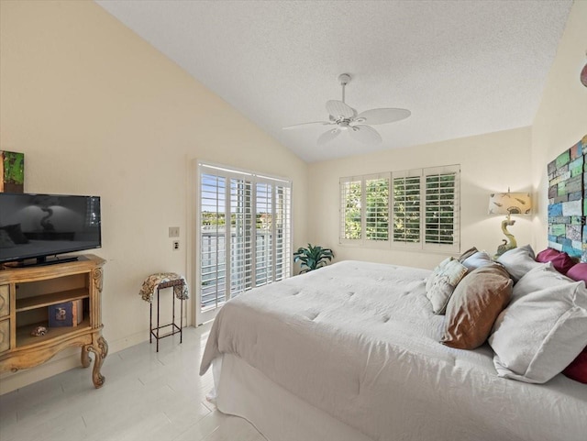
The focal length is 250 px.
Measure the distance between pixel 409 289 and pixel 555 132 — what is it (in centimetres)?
173

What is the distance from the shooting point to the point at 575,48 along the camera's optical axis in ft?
5.46

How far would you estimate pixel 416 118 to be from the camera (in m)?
3.21

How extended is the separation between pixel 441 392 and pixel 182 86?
3585 mm

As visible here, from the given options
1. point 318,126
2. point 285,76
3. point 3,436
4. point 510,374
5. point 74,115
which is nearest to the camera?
point 510,374

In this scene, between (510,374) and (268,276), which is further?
(268,276)

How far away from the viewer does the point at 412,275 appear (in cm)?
242

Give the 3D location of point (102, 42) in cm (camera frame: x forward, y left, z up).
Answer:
(243, 183, 170)

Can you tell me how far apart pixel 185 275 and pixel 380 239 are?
2.98 metres

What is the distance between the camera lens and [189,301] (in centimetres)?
315

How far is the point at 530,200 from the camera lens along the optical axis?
2846mm

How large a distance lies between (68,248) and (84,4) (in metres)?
2.22

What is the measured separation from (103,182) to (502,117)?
4.41 m

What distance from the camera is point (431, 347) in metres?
1.15

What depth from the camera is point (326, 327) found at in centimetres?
136

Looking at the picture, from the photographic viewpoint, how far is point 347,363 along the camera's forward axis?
1.18 m

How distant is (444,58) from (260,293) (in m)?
2.57

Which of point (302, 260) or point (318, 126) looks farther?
point (302, 260)

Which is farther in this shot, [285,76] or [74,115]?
[285,76]

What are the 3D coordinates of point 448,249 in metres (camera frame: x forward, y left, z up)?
(3.61, -2.19, -0.42)

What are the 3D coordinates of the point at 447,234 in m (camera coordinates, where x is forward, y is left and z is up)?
(3.61, -2.18, -0.19)

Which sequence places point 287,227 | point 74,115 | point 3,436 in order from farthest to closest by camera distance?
point 287,227 > point 74,115 > point 3,436

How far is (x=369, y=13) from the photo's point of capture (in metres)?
1.99
